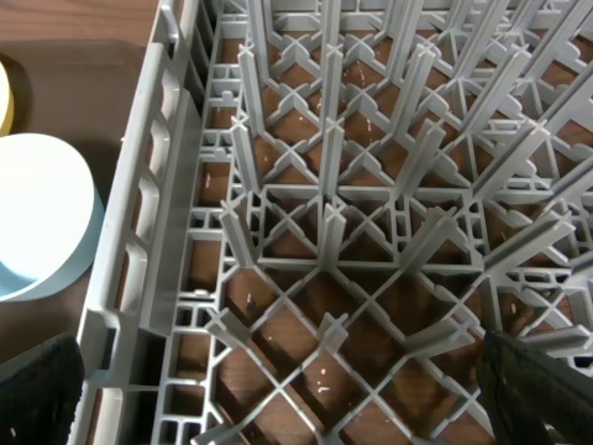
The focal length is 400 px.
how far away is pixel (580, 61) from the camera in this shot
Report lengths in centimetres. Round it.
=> 34 centimetres
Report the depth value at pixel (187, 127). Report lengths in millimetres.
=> 275 millimetres
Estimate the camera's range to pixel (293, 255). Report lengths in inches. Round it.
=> 11 inches
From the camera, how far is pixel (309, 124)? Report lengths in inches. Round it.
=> 13 inches
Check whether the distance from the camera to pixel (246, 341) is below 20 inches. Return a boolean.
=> true
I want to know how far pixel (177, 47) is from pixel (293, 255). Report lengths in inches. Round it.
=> 6 inches
